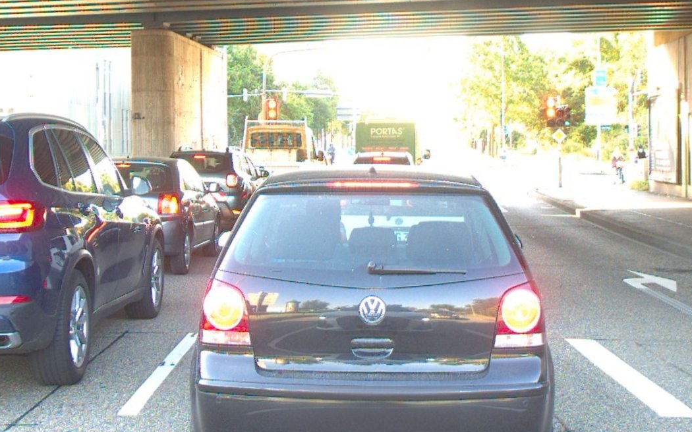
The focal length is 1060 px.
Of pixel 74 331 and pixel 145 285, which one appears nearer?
pixel 74 331

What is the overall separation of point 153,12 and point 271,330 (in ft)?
81.4

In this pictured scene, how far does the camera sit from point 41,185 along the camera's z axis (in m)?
6.71

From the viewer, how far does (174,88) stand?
100 feet

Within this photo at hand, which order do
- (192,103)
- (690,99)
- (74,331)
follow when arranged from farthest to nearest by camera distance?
(192,103), (690,99), (74,331)

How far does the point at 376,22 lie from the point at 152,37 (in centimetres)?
676

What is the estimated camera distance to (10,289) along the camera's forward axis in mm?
6325

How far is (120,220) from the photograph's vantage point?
8.32 m

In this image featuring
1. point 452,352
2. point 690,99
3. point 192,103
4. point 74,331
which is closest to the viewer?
point 452,352

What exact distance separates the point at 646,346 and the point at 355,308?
201 inches

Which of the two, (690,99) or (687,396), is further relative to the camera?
(690,99)

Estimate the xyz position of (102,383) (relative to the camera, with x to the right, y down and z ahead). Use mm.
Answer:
(-1645, 1074, 7269)

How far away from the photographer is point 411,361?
433 centimetres

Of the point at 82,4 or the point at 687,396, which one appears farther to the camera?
the point at 82,4

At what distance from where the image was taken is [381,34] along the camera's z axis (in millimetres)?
35245

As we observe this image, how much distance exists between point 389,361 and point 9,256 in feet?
9.64

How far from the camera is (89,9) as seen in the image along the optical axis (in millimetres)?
27475

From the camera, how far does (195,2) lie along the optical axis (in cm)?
2643

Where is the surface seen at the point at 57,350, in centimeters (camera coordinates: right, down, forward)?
(-183, 81, 681)

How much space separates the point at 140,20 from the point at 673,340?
24234 mm

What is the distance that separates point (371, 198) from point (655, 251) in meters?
13.8

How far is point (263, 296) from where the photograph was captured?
4430mm

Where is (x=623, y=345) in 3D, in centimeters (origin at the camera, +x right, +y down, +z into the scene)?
(229, 102, 884)
